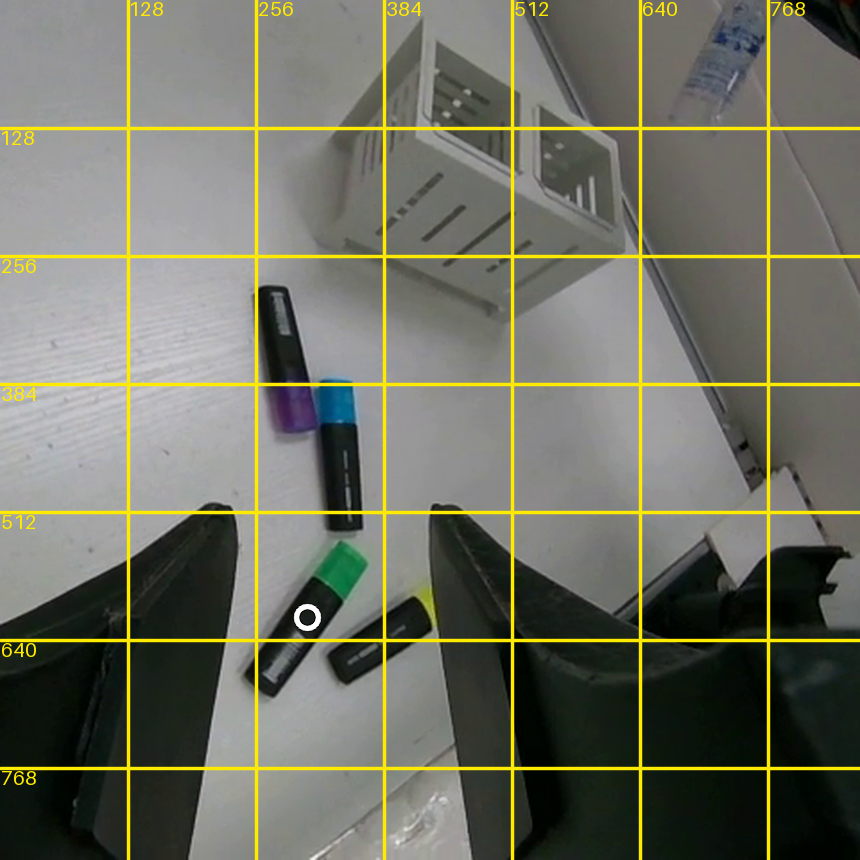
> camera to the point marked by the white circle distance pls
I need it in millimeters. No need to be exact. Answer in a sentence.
Seen from the camera, the point marked by the white circle lies at a depth of 422 mm.
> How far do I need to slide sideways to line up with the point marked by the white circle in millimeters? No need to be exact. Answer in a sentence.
Relative to the jaws, the side-to-side position of the point marked by the white circle is 24 mm left.
